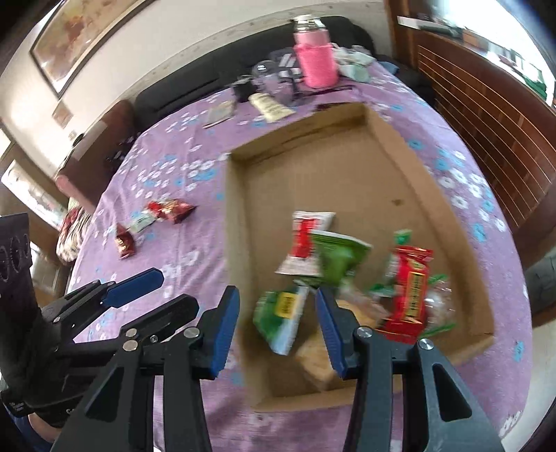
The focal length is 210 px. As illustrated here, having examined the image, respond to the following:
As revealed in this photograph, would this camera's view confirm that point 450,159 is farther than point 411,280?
Yes

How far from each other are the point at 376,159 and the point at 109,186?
729mm

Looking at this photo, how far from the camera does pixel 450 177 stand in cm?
19.0

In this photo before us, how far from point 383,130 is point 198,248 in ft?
0.93

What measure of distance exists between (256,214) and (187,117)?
53.4 cm

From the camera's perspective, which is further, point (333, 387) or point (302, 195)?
point (302, 195)

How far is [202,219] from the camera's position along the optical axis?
30.1 centimetres

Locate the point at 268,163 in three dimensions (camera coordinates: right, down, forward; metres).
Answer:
(-0.012, -0.101, 0.288)

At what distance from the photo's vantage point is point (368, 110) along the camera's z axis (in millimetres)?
229

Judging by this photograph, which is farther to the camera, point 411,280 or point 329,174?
point 329,174

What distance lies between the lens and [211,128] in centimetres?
45.0

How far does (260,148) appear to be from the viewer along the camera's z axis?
0.28 meters

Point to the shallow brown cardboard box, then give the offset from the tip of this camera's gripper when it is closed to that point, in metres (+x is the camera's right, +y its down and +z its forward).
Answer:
[240,216], offset (-0.045, -0.059, 0.123)

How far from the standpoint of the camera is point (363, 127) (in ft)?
0.84

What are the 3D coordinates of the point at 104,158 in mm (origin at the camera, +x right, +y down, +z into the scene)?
(-1266, -562, 1113)

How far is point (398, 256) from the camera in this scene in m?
0.15

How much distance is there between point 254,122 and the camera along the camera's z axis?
1.311ft

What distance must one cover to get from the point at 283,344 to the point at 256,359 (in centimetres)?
4.5
